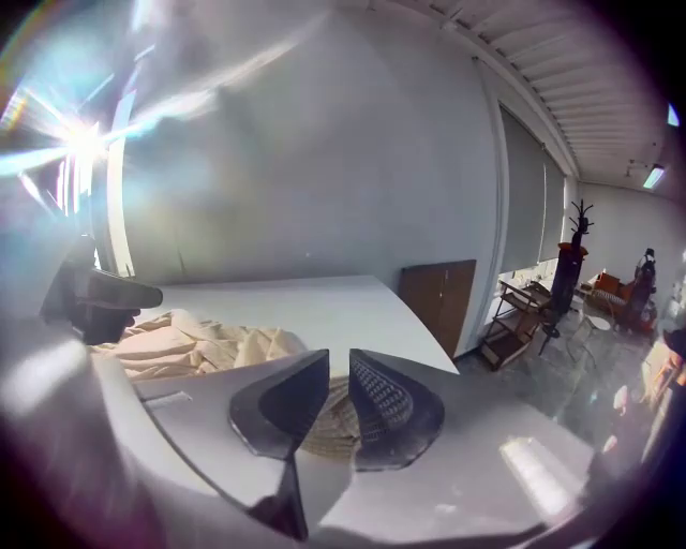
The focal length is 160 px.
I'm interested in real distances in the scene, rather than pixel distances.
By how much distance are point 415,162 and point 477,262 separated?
31.20 inches

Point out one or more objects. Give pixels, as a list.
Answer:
- ribbed waistband (321, 429)

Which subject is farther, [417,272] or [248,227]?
[417,272]

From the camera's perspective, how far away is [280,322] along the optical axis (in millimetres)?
333

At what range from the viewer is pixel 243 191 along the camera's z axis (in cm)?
56.3

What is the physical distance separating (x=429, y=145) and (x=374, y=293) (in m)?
0.816

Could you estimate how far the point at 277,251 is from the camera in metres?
0.654

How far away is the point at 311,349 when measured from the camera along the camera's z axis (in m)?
0.254

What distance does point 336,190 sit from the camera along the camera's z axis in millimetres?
633

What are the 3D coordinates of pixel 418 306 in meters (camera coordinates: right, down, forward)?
(0.436, 0.198, 0.858)

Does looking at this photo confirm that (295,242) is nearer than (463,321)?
Yes

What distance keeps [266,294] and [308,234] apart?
308 millimetres

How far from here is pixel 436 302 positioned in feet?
2.922

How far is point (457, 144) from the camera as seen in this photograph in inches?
26.26

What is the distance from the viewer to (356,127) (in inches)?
22.26

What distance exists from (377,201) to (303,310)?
56.5cm

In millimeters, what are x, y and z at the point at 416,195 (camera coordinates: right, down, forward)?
(365, -369, 708)

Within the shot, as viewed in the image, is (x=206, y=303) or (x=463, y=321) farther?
(x=463, y=321)
